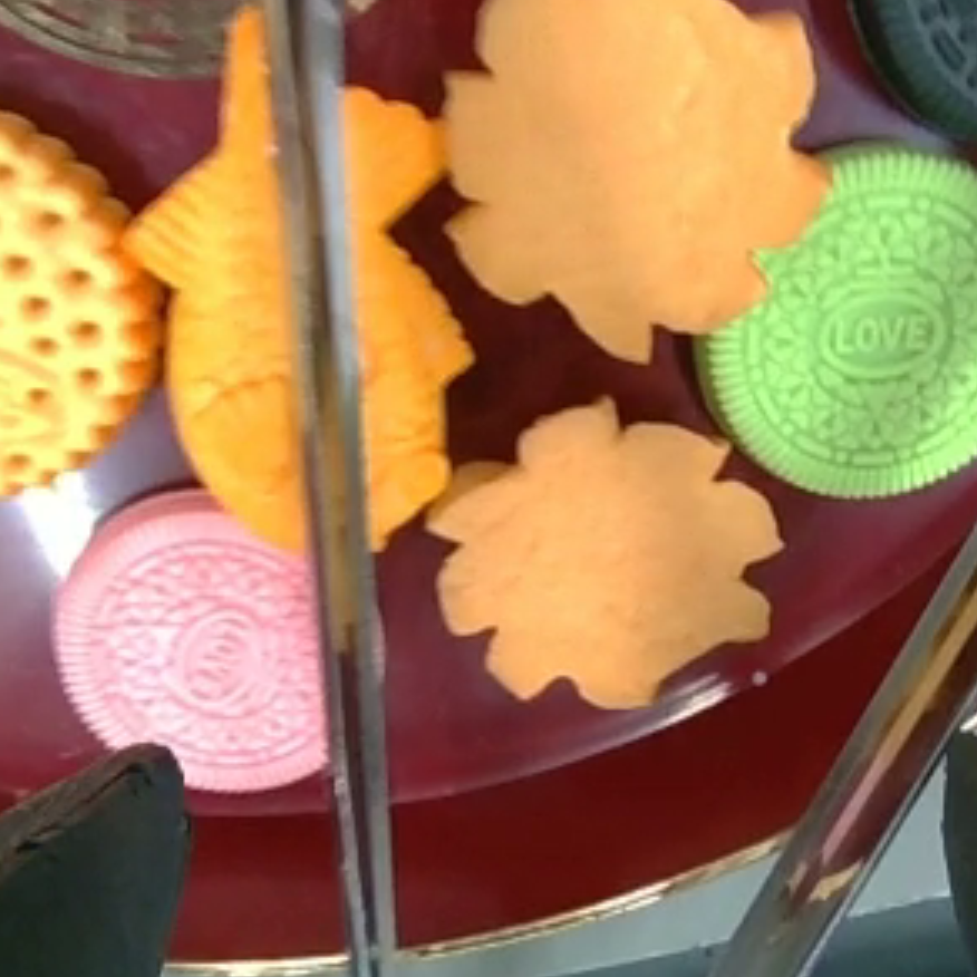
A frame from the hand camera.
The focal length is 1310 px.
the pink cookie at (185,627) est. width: 4 cm
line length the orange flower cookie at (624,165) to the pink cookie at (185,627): 8 cm
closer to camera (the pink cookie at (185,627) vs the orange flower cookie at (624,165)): The orange flower cookie
